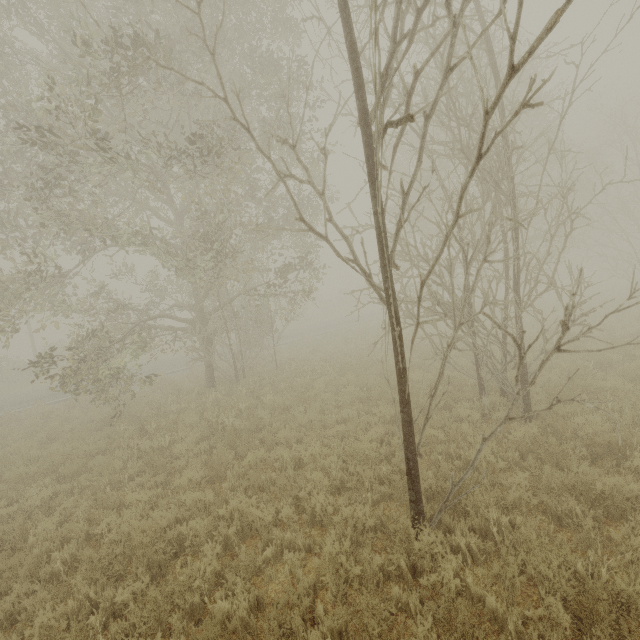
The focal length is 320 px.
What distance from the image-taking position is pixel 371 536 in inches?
180

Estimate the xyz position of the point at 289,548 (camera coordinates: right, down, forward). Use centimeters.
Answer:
(-45, 341, 477)

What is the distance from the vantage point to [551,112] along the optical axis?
1622cm

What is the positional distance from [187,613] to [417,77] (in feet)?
22.6

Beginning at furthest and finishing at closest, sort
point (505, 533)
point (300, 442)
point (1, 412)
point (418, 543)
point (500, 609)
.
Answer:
1. point (1, 412)
2. point (300, 442)
3. point (505, 533)
4. point (418, 543)
5. point (500, 609)

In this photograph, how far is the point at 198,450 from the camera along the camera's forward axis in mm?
8094

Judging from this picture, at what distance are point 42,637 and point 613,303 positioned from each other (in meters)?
23.7

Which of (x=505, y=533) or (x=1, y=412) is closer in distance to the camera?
(x=505, y=533)

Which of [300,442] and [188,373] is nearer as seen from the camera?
[300,442]

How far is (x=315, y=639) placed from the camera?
3221mm

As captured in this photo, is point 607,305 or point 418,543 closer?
point 418,543

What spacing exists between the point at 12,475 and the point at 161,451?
3386mm

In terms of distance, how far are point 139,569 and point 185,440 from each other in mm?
4218

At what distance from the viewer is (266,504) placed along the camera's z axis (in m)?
5.39

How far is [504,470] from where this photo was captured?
5855 millimetres

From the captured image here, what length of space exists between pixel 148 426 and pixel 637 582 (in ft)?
34.1

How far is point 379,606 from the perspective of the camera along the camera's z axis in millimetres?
3580

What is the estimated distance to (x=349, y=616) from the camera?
3.34m

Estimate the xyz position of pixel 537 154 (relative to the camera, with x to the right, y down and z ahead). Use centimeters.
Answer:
(1178, -896, 1733)

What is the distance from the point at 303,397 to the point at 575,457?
6.90 m

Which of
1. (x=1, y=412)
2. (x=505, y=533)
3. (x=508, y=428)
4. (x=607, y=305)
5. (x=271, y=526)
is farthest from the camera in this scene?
(x=607, y=305)

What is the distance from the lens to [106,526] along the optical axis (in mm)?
5848

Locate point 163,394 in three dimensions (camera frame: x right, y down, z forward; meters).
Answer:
(-7.23, 3.44, 14.77)
